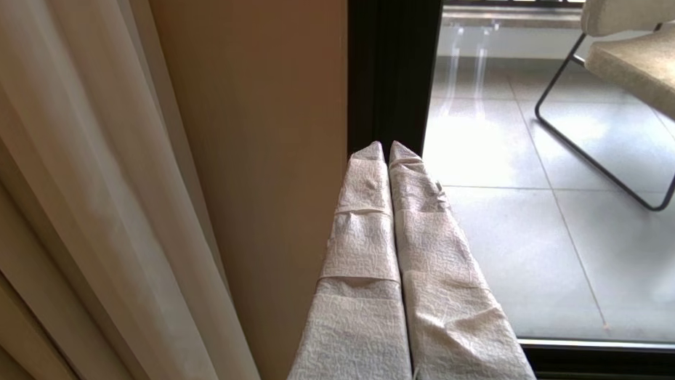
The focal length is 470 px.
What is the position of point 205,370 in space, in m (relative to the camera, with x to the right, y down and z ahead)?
(-0.171, 0.239, 0.625)

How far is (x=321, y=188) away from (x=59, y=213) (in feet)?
0.935

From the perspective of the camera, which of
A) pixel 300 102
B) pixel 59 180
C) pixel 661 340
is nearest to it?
pixel 59 180

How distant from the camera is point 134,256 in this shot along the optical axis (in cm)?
44.5

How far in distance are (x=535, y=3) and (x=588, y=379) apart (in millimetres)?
1306

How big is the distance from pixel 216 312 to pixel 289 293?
166 mm

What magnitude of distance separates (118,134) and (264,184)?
22.0cm

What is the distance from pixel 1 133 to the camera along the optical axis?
0.362 meters

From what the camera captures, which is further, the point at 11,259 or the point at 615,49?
the point at 615,49

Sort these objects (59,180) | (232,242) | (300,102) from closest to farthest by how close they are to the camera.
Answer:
(59,180) → (300,102) → (232,242)

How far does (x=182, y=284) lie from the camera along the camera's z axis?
0.527m

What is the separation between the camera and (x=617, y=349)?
1.087 m

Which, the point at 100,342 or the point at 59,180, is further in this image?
the point at 100,342

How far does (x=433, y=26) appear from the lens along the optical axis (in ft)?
1.896

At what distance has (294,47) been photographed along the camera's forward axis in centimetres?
47.1

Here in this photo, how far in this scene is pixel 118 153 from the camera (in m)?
0.402

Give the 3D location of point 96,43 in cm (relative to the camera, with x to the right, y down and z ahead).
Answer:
(-17.3, -10.5, 34.6)

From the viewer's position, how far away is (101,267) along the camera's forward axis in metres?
0.445

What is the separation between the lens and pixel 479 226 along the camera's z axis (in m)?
1.390

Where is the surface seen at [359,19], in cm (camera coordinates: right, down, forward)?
(2.5, -18.4, 51.8)

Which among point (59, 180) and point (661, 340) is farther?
point (661, 340)

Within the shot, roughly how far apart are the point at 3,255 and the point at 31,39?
0.756ft

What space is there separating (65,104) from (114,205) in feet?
0.320
